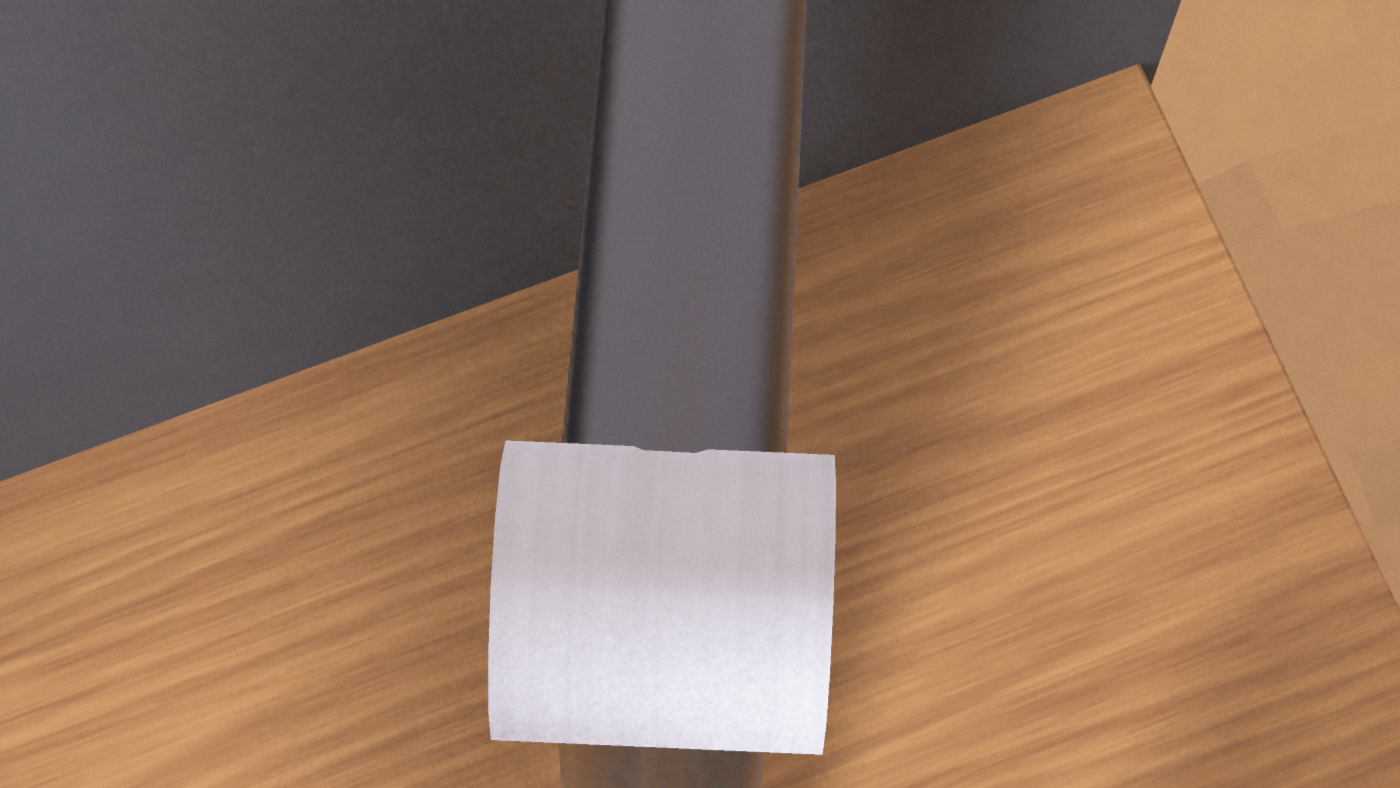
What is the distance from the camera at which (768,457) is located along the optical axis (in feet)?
2.15

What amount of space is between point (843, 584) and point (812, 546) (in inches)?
28.73

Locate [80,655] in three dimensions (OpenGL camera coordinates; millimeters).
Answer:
(-255, -108, -1348)

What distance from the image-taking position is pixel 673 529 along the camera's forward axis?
63.4 cm

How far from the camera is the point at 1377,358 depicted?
2296 millimetres

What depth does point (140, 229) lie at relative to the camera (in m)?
1.19

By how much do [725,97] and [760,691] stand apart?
146 mm

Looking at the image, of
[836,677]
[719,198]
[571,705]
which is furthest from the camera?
[836,677]

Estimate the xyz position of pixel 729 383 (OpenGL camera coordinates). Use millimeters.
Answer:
(6, 2, -669)

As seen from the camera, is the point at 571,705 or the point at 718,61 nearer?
the point at 571,705

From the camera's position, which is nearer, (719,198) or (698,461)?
(698,461)

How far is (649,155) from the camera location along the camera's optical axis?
70.5cm

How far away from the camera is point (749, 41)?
2.386 ft

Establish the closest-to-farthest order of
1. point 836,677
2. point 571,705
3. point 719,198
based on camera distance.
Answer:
1. point 571,705
2. point 719,198
3. point 836,677

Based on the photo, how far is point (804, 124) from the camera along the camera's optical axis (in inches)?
53.05

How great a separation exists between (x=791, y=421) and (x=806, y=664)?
2.467 ft

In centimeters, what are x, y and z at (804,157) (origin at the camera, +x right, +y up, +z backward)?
(4.4, 10.0, -138.3)

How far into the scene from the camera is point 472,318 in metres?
1.40

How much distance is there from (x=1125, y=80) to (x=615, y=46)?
729 millimetres

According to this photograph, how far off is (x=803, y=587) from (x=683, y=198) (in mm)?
104

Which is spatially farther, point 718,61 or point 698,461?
point 718,61

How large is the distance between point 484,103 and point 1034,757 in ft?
1.19

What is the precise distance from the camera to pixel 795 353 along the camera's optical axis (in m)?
1.39
